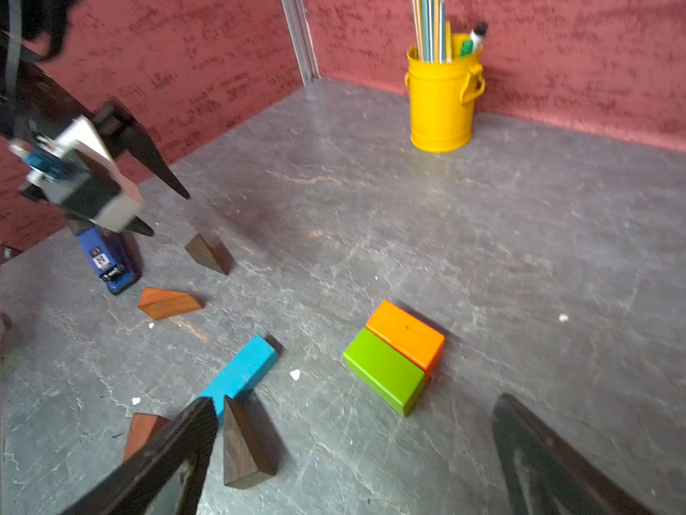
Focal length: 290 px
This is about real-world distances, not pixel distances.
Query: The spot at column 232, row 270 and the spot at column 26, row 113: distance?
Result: 21.1 centimetres
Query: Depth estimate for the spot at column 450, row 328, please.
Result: 26.3 centimetres
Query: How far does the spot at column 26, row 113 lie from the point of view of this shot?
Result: 22.1 centimetres
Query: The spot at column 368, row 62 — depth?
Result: 62.5 centimetres
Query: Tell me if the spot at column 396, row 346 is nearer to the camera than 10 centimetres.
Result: no
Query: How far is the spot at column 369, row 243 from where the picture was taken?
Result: 34.7 centimetres
